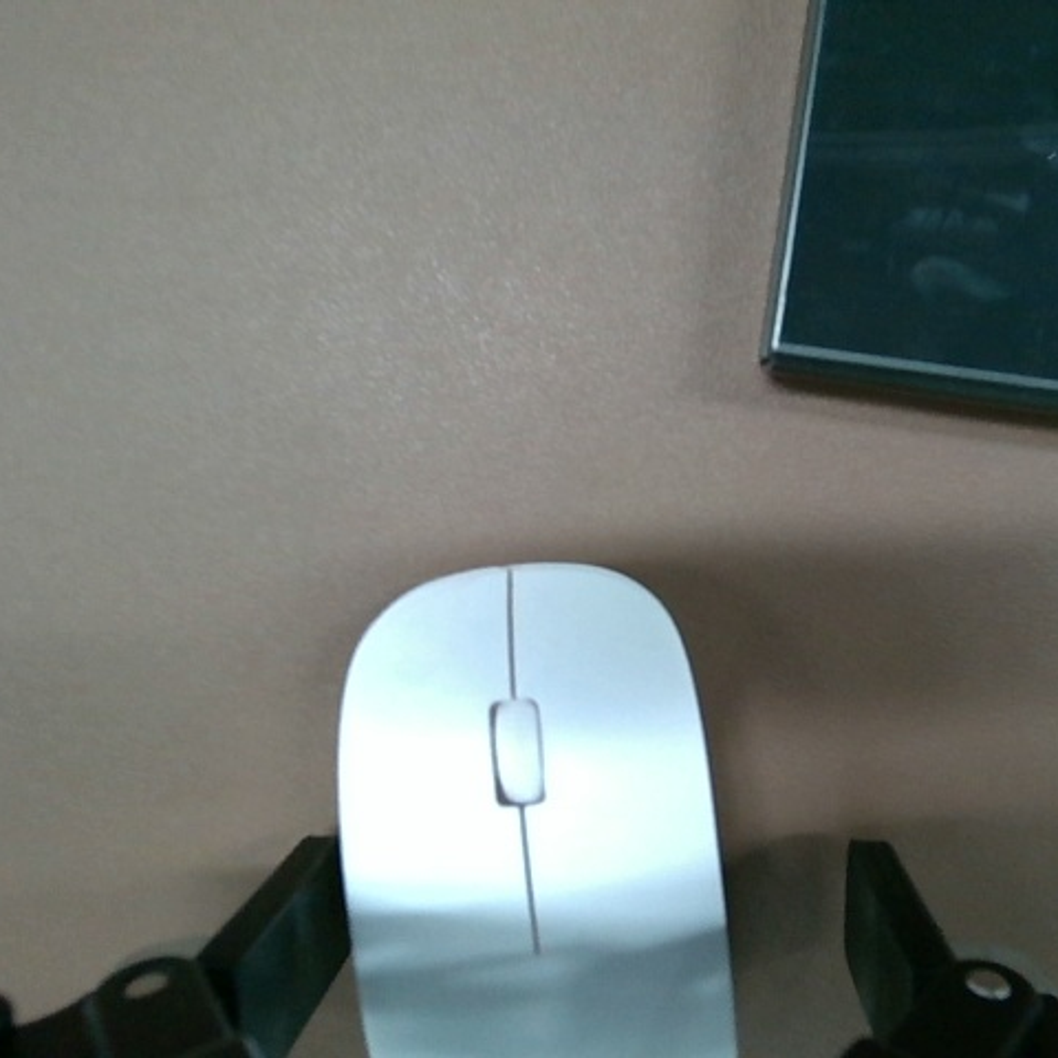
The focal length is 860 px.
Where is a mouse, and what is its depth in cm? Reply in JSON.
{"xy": [536, 882], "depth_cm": 12.2}
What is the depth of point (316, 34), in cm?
14.2
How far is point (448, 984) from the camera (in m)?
0.121
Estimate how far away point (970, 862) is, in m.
0.156
